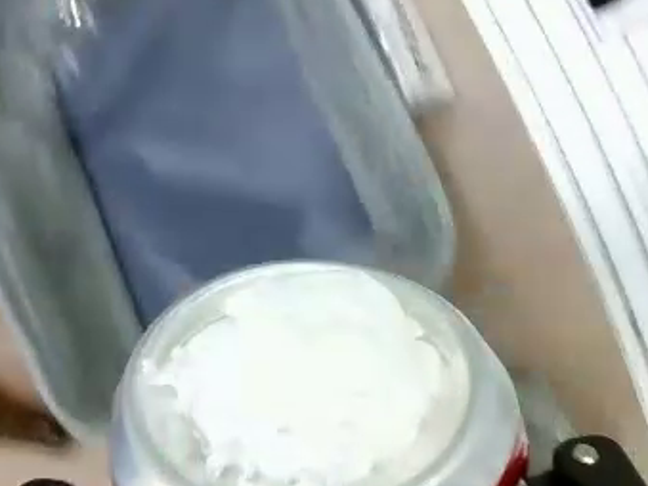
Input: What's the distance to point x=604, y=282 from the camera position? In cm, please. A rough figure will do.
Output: About 53 centimeters.
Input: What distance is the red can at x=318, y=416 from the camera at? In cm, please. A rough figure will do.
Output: About 10 centimeters.
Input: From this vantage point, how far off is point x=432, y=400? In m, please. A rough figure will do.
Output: About 0.10 meters.
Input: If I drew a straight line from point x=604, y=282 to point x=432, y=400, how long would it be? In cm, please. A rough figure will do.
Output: About 48 centimeters.
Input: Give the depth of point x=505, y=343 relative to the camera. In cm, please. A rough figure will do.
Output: About 41 centimeters.
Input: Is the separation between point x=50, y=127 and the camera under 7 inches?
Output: No.
